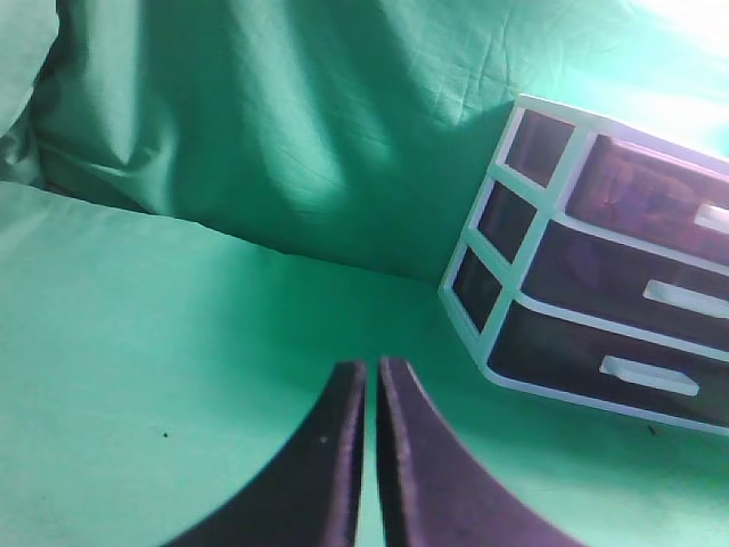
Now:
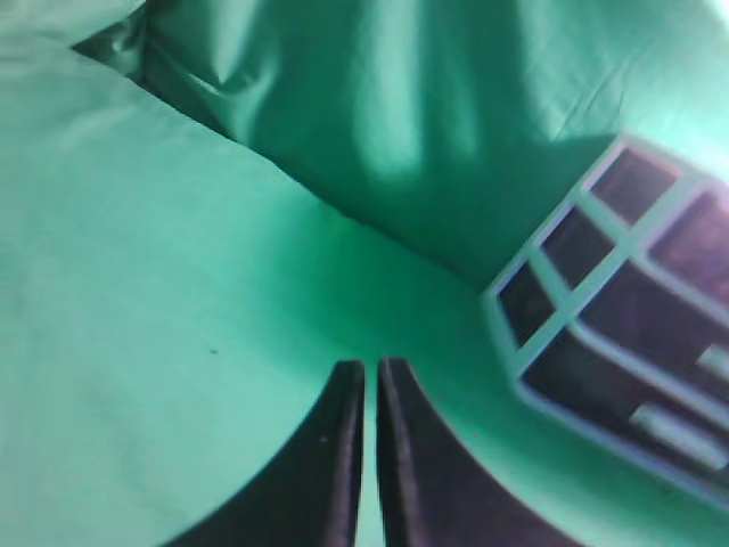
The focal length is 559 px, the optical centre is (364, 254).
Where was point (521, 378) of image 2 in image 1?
[488, 362]
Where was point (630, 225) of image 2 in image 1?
[544, 186]
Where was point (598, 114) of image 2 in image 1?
[491, 87]
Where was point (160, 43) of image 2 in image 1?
[53, 143]
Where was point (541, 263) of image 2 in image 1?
[481, 245]
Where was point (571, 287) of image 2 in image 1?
[510, 261]
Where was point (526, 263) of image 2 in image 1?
[469, 248]
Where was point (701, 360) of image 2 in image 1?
[647, 298]
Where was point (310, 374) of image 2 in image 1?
[273, 429]
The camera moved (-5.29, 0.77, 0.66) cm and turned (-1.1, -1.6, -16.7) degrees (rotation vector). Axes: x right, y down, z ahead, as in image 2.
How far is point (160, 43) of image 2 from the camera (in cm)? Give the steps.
In image 1: (53, 143)
Lens distortion: small
With the camera's turn undone = (53, 143) rotated by (1.1, 1.6, 16.7) degrees = (117, 52)
Shift in x = 117 − 160 = -43 px
Pixels from centre = 117 − 364 = -247 px
Depth = (focal length × move right − pixels from centre × move ahead) / shift = (559 × (-5.29) − (-247) × 0.66) / (-43) = (-2957.11 − (-163.02)) / (-43) = -2794.09 / (-43) = 65.0 cm
